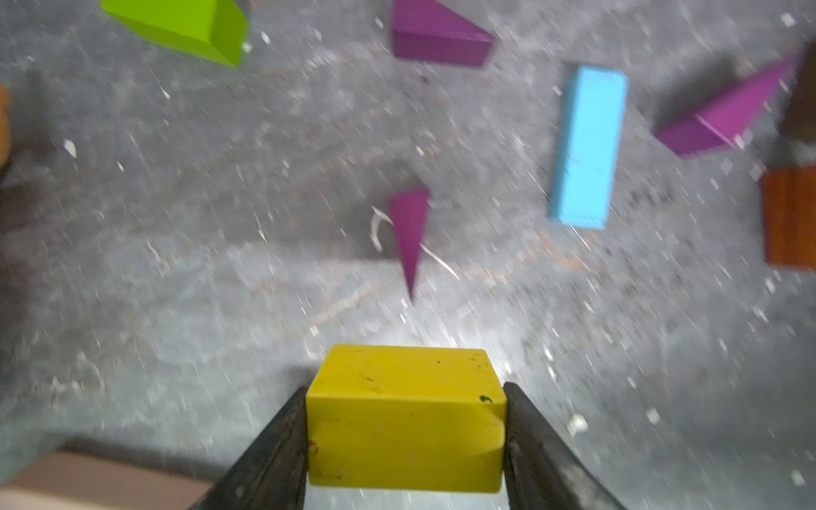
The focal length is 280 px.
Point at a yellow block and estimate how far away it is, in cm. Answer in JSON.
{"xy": [406, 409], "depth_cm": 7.6}
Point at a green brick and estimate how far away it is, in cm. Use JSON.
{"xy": [199, 27], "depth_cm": 15.3}
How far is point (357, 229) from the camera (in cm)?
18.7
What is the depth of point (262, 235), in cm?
18.6
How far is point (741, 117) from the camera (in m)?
0.156
